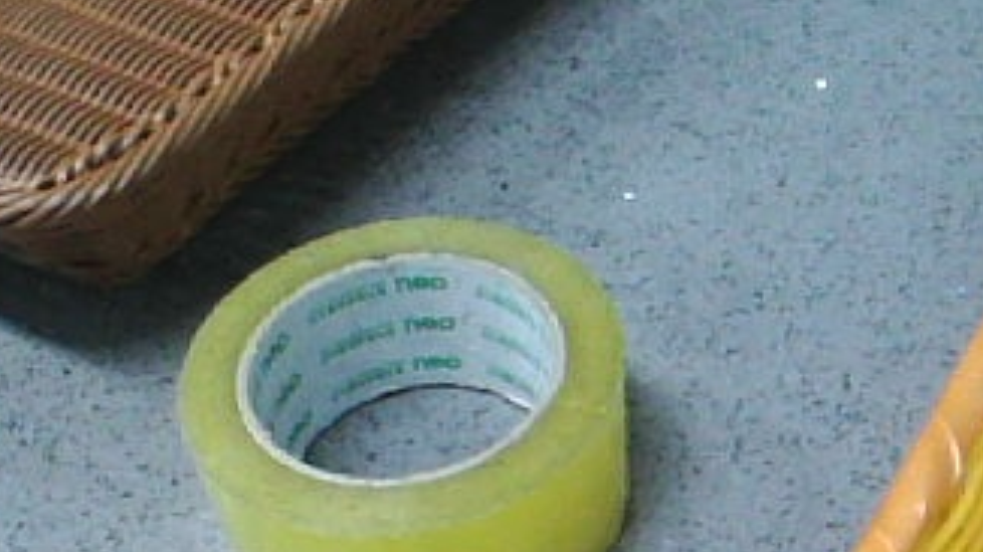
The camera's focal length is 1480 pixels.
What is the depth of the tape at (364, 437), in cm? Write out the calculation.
True size ≈ 10.6 cm
Endpoints: (185, 437), (625, 437)
Size in the image = 625 − 185 = 440 px
Distance from the camera = focal length × true size ÷ size in the image = 1480 × 10.6 ÷ 440 = 35.7 cm
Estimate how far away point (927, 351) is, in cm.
42.0
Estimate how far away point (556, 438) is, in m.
0.347
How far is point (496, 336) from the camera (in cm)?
40.7
